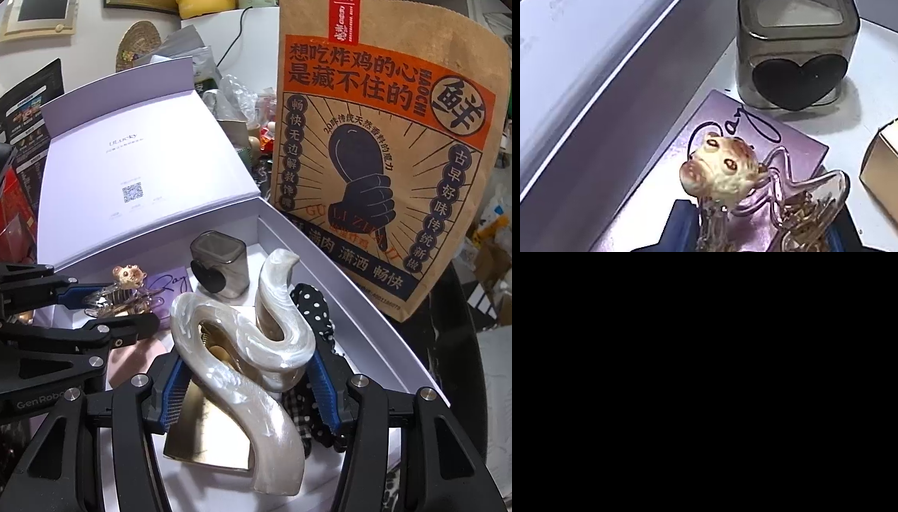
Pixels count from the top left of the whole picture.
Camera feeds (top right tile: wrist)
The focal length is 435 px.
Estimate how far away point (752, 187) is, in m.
0.105
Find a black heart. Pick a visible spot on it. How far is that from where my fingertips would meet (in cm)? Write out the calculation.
Where the fingertips would meet: at (755, 214), depth ≈ 13.1 cm
Black heart: at (799, 82), depth ≈ 16.1 cm
Forward = object depth - fingertip depth = 16.1 - 13.1 = 3.0 cm
Right of the fingertips ≈ 1.6 cm
Down from the fingertips ≈ -4.1 cm
Straight-line distance = √(forward² + right² + down²) = √(3.0² + 1.6² + (-4.1)²) = 5.3 cm
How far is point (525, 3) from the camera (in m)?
0.114
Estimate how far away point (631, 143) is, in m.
0.144
